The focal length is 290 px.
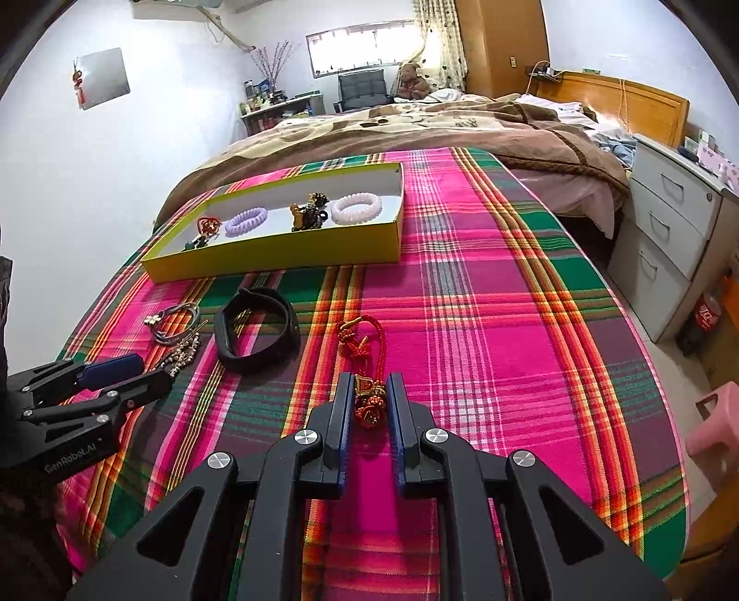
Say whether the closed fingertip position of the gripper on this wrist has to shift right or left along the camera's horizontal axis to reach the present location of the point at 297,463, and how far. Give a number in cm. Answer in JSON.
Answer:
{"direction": "left", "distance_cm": 2.0}

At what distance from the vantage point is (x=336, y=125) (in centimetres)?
101.7

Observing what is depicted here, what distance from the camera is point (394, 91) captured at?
2123 millimetres

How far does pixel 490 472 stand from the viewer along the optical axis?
64 millimetres

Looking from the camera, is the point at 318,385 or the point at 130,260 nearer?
the point at 318,385

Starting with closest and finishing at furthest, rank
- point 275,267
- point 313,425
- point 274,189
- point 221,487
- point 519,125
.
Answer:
point 221,487
point 313,425
point 275,267
point 274,189
point 519,125

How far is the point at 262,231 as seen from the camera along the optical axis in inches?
11.15

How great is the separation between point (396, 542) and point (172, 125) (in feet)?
7.483

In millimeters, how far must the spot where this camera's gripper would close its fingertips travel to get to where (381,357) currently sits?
22

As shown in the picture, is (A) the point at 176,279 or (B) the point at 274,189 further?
(B) the point at 274,189

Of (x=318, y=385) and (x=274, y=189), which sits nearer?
(x=318, y=385)

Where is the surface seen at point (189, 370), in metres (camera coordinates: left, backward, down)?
(0.119, -0.161, 0.041)

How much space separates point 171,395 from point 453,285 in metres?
0.201

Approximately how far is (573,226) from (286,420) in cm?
122.7

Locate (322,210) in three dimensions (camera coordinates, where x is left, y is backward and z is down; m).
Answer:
(0.048, -0.290, -0.107)

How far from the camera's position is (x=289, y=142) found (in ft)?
2.902

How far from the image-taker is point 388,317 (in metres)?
0.169

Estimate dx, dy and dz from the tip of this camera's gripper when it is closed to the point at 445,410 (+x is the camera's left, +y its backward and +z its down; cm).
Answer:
(-3.5, 0.8, 1.0)

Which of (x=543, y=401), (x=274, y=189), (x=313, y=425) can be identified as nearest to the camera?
(x=313, y=425)

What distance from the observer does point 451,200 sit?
0.269 m

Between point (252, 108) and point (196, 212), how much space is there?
273.3 cm

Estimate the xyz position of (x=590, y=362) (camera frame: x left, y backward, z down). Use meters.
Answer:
(-0.123, -0.119, 0.029)

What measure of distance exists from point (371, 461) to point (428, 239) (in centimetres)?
17.4

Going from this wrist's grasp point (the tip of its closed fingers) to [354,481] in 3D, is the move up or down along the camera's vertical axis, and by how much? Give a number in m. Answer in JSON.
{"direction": "down", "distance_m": 0.035}

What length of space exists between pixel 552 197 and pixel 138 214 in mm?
1966

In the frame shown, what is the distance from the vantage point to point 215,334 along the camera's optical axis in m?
0.157

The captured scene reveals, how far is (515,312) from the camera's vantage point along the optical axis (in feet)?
0.508
